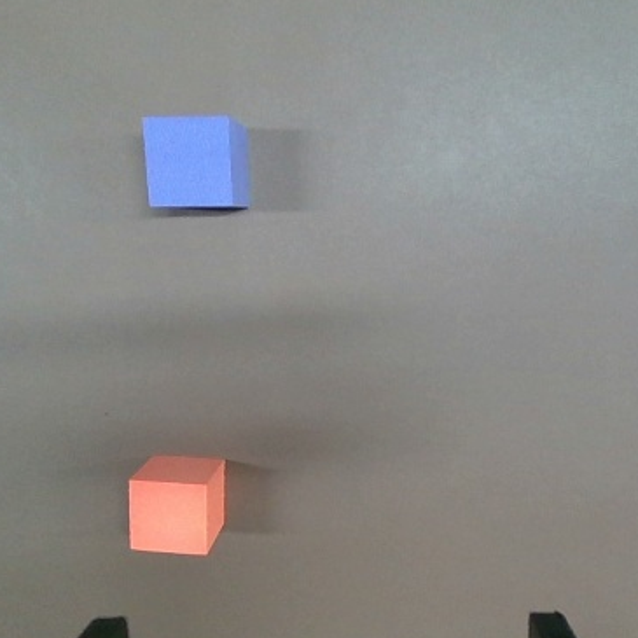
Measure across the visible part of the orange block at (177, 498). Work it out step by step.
Physical size ≈ 8.0 cm
Edge pixels: (177, 457), (177, 553)
Apparent size = 553 - 457 = 96 px
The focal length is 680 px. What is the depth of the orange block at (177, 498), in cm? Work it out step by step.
Depth = focal length × physical size / apparent size = 680 × 8.0 / 96 = 56.7 cm
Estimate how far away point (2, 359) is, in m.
0.566
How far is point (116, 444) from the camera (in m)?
0.583
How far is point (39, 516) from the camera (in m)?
0.603
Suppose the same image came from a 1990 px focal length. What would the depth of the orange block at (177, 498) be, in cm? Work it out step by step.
Depth = focal length × physical size / apparent size = 1990 × 8.0 / 96 = 165.8 cm
